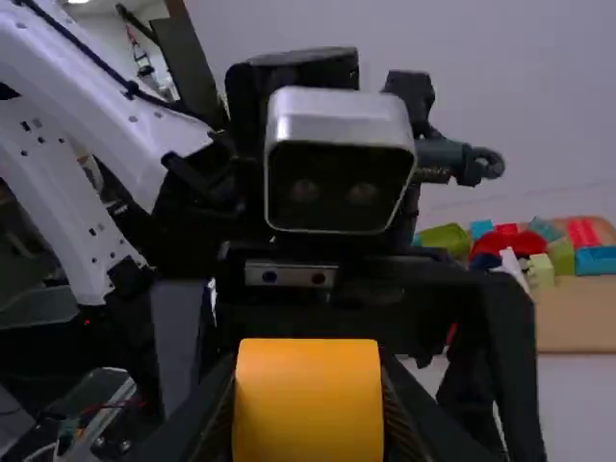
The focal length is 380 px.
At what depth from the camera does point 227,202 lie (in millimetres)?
232

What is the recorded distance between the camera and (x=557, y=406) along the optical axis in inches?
13.40

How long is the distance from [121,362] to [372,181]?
39.8 centimetres

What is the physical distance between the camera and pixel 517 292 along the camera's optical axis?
0.14 metres

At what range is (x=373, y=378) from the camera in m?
0.08

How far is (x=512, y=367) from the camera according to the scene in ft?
0.39

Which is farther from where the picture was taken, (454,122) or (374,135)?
(454,122)

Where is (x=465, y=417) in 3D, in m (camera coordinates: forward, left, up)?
(0.146, -0.061, -0.071)

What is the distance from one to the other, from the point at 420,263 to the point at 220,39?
723mm

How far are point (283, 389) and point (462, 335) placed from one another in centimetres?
9.2

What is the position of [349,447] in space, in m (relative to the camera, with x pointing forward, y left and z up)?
(0.076, -0.008, -0.043)

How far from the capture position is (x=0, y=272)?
135.7cm

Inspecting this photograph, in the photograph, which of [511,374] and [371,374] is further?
[511,374]

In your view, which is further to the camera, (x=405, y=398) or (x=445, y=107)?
(x=445, y=107)

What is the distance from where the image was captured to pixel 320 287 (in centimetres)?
15.0

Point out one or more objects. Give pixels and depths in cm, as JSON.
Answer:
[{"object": "block", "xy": [308, 399], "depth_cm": 7.8}]

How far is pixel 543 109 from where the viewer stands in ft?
2.04

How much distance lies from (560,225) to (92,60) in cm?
61.2
